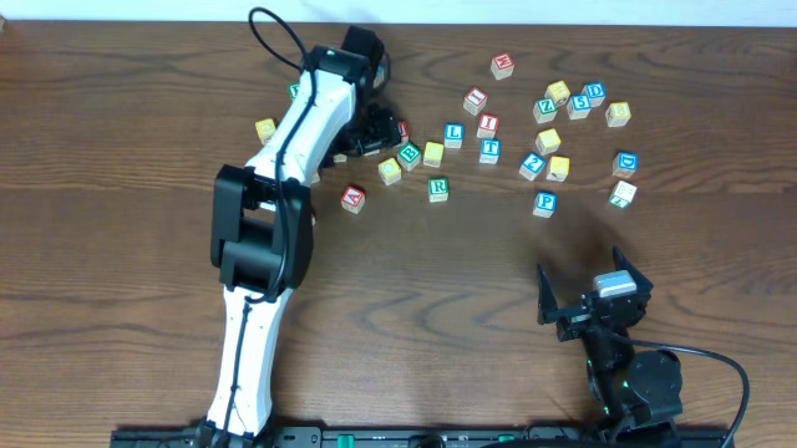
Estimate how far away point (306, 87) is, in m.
0.650
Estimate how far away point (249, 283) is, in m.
0.621
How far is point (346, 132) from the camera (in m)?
0.808
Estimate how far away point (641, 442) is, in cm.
63.8
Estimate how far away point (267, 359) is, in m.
0.662
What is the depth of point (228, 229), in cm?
57.1
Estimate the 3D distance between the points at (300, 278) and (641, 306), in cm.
41.4
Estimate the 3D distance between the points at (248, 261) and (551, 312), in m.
0.371
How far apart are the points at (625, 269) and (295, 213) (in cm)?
43.7
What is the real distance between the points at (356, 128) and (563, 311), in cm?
37.5
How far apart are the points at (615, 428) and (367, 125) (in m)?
0.511
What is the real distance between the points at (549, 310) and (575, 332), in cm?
5.3
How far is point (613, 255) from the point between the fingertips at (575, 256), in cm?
4.9
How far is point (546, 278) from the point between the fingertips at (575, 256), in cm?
5.9
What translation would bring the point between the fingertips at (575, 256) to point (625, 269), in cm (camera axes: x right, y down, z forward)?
5.3, 1.4, -3.6
